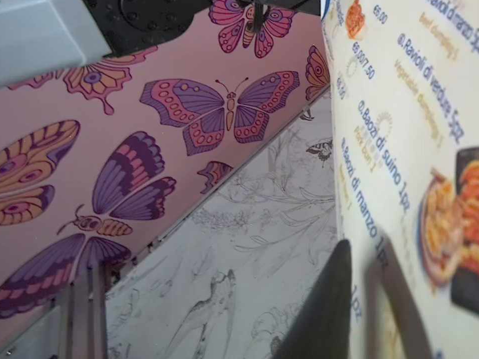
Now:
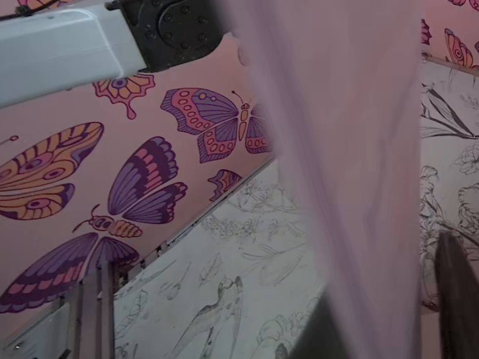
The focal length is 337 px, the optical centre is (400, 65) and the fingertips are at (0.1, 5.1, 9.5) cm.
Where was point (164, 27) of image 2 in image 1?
[127, 7]
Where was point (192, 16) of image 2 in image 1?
out of view
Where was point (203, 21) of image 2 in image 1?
[171, 0]
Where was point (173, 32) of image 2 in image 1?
[138, 12]
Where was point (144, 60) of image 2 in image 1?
[108, 44]
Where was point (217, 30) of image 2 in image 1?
[187, 9]
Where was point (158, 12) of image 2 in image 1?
out of view
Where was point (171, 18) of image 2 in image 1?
out of view
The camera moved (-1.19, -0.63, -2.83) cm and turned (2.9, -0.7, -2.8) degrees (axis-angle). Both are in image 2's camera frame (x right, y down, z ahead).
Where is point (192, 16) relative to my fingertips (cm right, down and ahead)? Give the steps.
Same point in image 1: out of view, so can't triangulate
Depth ≈ 27.1 cm
Right of the camera ≈ -16.7 cm
Down from the camera ≈ -3.7 cm
Offset = (right, down, depth) - fingertips = (-16.7, -3.7, 27.1) - (0.1, 5.1, 9.5) = (-16.8, -8.8, 17.6) cm
Is that point where the fingertips would close? no
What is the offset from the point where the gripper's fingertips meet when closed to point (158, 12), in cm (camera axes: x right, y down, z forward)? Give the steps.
Same point in image 1: out of view, so can't triangulate
Depth ≈ 25.7 cm
Right of the camera ≈ -18.5 cm
Down from the camera ≈ -3.8 cm
Offset = (right, down, depth) - fingertips = (-18.5, -3.8, 25.7) - (0.1, 5.1, 9.5) = (-18.6, -8.9, 16.2) cm
Is that point where the fingertips would close? no
